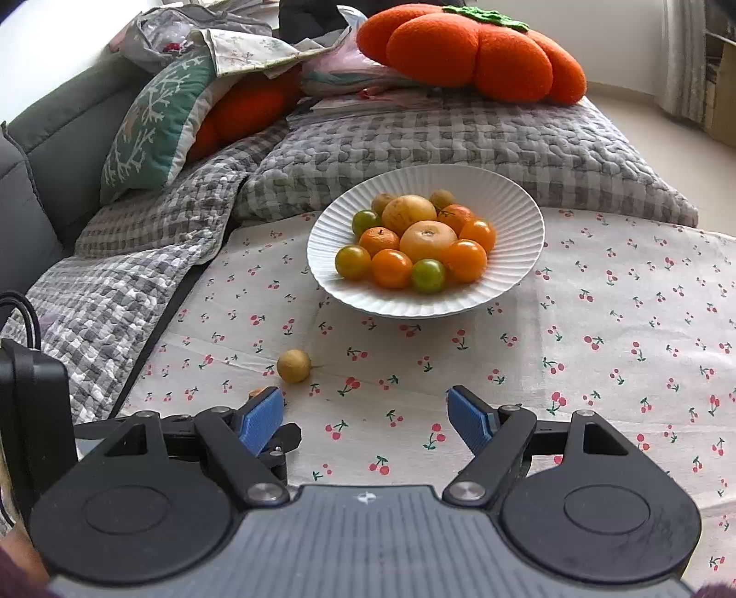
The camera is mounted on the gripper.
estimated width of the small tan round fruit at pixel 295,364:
3 centimetres
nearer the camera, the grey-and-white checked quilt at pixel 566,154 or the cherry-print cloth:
the cherry-print cloth
